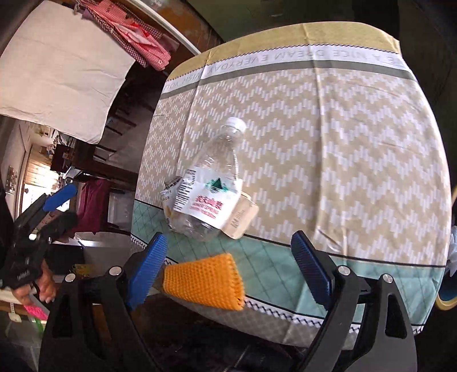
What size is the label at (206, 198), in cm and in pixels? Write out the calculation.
Actual size ≈ 6.1 cm
Endpoints: (198, 219), (217, 173)
Size in the image = √((217 − 198)² + (219 − 173)²) = 50 px
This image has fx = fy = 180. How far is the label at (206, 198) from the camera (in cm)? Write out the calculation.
Distance = focal length × actual size / size in the image = 180 × 6.1 / 50 = 22.0 cm
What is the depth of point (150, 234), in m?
0.326
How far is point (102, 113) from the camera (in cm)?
74.0
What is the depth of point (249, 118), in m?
0.255
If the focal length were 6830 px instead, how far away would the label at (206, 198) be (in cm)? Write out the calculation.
Distance = focal length × actual size / size in the image = 6830 × 6.1 / 50 = 833.3 cm
